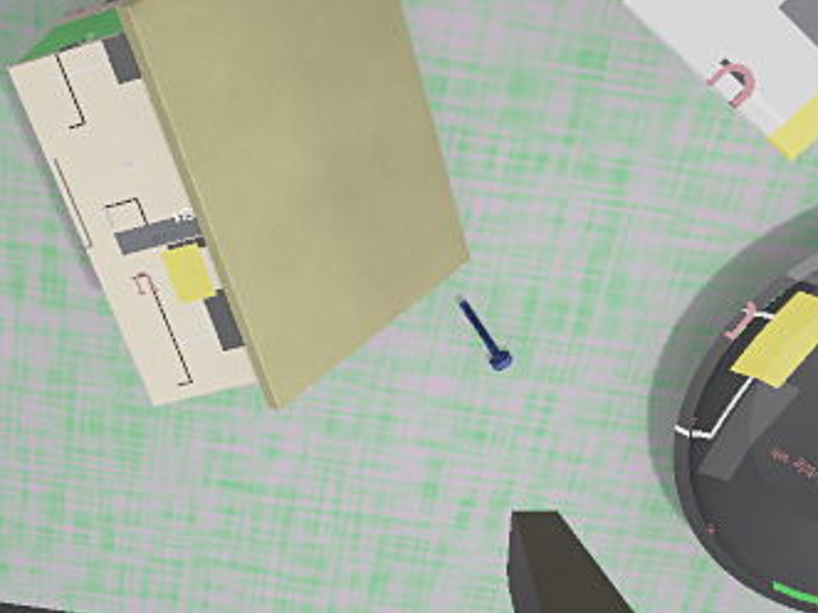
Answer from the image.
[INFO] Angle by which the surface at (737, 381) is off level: 25 deg
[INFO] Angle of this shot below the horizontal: 62 deg
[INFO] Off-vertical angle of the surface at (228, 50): 43 deg
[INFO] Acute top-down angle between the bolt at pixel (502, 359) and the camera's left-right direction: 59 deg
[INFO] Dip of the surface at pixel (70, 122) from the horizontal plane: 0 deg
